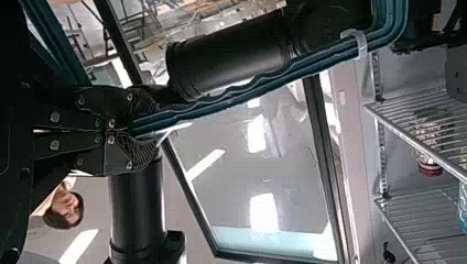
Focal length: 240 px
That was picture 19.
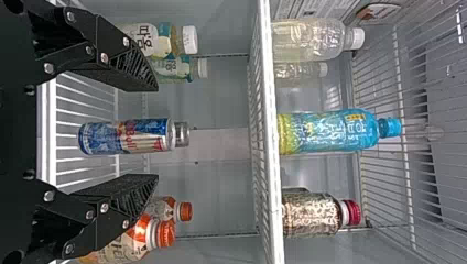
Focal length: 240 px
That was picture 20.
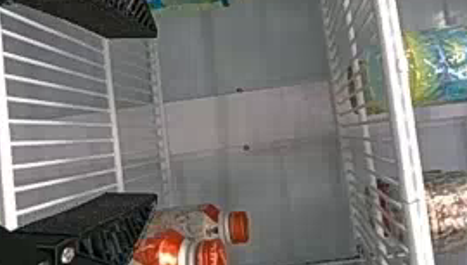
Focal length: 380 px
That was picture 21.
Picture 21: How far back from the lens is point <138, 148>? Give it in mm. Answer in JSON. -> {"result_mm": 585}
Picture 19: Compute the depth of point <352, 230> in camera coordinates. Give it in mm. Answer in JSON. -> {"result_mm": 717}
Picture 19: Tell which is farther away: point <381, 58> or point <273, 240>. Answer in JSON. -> {"result": "point <273, 240>"}
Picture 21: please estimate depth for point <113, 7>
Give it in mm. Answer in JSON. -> {"result_mm": 147}
